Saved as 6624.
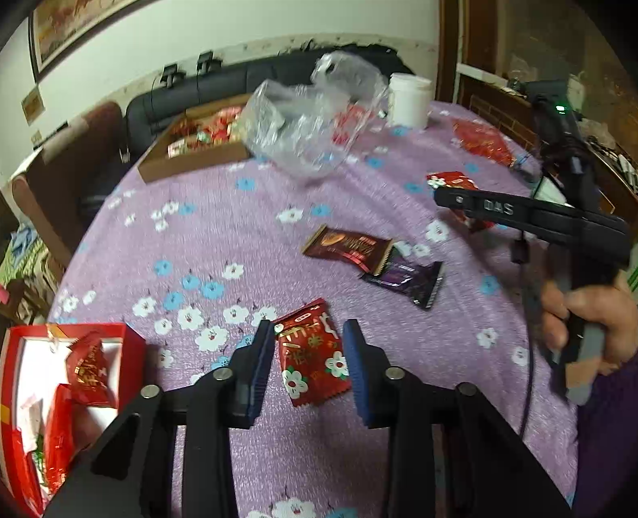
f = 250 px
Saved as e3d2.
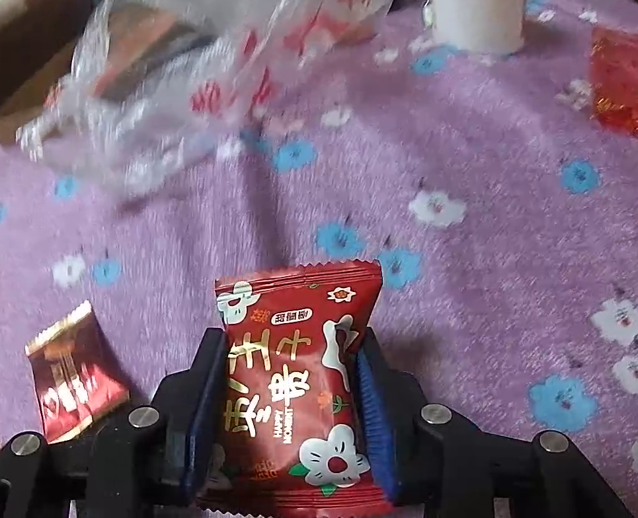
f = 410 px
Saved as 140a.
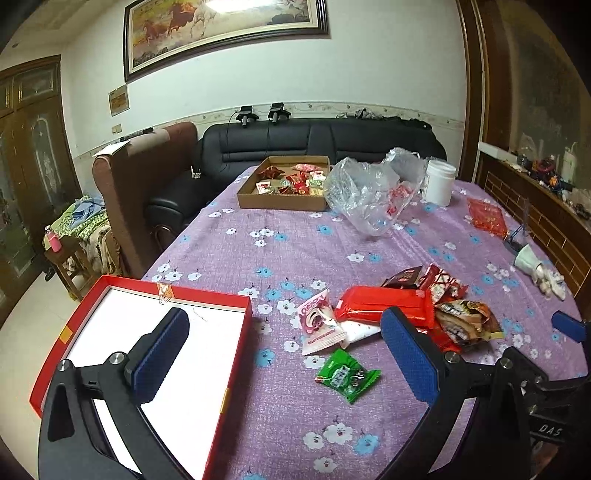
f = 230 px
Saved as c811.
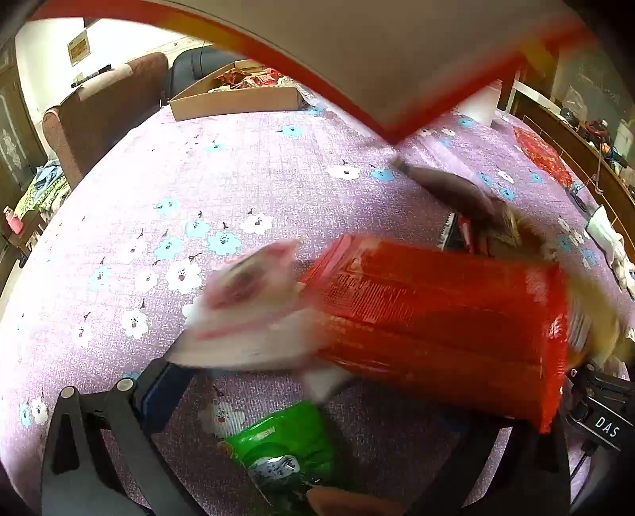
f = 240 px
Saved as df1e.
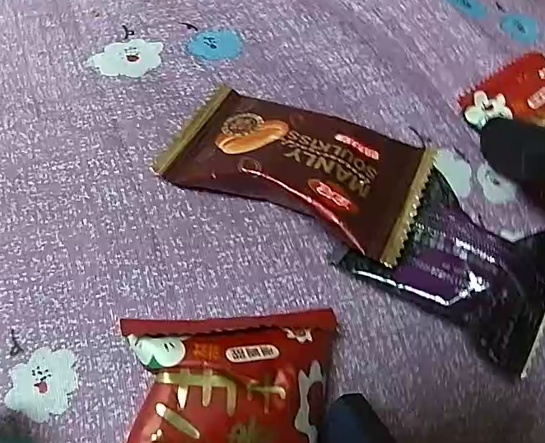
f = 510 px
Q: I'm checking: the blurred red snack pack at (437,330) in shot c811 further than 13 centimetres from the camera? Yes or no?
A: no
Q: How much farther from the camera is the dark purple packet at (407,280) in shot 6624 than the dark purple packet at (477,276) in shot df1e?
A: 6.1 centimetres
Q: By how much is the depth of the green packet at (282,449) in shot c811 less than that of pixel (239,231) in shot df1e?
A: 7.2 centimetres
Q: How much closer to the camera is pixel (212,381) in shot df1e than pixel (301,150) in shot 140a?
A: 134.5 centimetres
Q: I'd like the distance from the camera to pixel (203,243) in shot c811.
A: approx. 14.7 centimetres
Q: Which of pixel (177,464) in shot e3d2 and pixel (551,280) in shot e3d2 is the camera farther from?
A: pixel (551,280) in shot e3d2
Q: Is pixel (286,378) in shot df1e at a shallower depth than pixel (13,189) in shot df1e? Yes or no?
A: yes
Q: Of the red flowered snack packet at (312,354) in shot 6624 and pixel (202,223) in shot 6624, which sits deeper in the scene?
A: pixel (202,223) in shot 6624
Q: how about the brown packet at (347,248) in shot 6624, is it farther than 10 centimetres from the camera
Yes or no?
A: yes
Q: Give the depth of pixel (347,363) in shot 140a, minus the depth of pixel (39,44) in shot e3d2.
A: -91.8 centimetres
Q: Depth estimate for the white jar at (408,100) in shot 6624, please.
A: approx. 37.1 centimetres
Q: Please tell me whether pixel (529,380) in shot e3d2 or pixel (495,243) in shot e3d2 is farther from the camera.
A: pixel (495,243) in shot e3d2
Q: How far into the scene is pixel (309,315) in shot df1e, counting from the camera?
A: approx. 12.9 centimetres
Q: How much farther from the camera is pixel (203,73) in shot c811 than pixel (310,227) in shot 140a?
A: 58.2 centimetres
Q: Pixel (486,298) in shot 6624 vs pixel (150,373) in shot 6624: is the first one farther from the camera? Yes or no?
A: yes
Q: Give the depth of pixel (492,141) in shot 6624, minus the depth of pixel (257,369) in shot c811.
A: 26.1 centimetres
